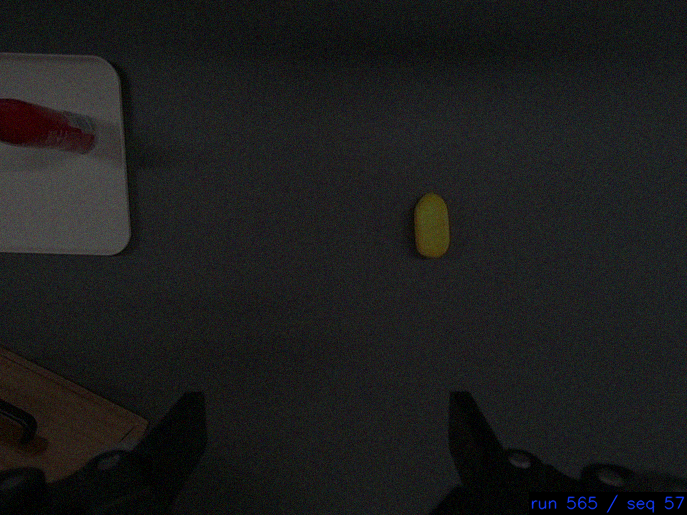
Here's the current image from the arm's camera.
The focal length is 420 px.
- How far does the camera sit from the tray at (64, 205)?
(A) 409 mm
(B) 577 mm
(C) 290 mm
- (B) 577 mm
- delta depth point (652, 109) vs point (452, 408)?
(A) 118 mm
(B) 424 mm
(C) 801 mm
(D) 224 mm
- (B) 424 mm
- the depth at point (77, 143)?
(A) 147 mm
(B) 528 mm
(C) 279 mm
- (B) 528 mm
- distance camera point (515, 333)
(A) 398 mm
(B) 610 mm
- (B) 610 mm
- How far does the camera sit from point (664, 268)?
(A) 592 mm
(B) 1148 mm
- (A) 592 mm
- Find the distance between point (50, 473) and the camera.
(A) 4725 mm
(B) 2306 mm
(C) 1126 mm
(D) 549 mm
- (D) 549 mm
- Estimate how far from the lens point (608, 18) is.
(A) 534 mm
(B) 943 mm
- (A) 534 mm
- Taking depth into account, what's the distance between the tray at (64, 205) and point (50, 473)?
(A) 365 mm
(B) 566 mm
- (A) 365 mm
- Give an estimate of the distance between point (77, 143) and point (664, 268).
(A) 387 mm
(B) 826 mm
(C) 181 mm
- (B) 826 mm
